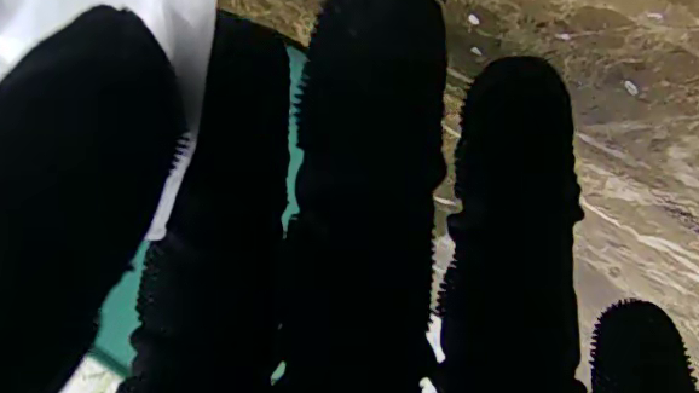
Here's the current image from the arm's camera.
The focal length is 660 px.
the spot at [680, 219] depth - 225 mm
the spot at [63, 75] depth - 73 mm
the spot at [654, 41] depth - 165 mm
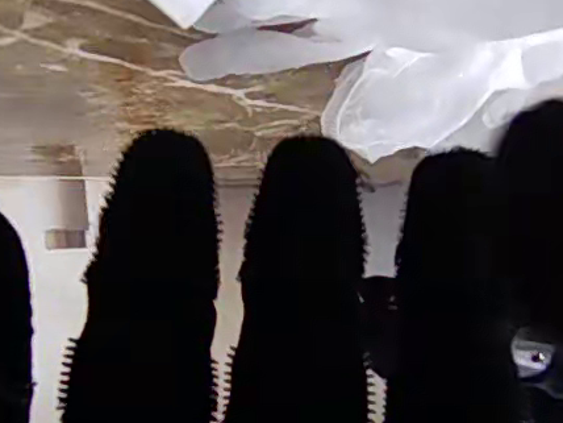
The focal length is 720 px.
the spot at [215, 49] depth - 338 mm
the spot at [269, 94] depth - 449 mm
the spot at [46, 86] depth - 380 mm
